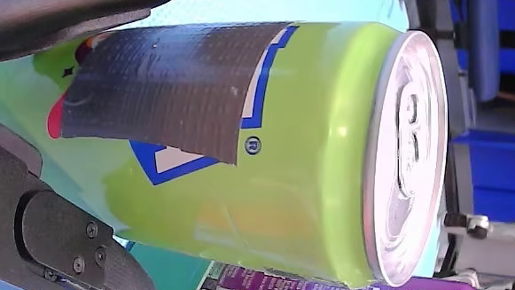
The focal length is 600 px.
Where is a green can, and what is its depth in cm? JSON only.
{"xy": [277, 148], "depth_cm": 10.6}
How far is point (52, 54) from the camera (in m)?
0.15
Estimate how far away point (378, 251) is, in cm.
10.5
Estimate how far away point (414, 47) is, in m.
0.12
